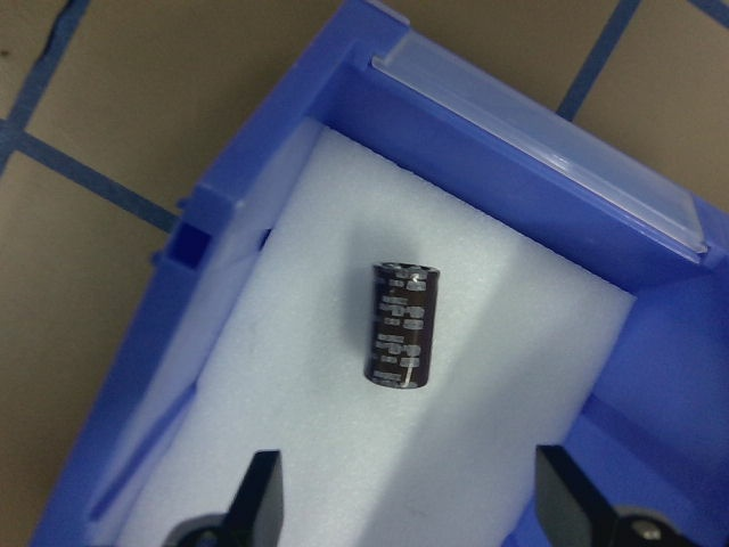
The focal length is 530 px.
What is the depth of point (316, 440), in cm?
27.2
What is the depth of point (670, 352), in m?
0.234
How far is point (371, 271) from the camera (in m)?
0.264
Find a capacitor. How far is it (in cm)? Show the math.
Location: (406, 287)
Edge pixels: (397, 388), (407, 265)
Apparent span = √((407 - 397)² + (388 - 265)²) = 123 px
Actual span ≈ 5.9 cm
Depth = focal length · actual span / apparent span = 530 · 5.9 / 123 = 25.4 cm
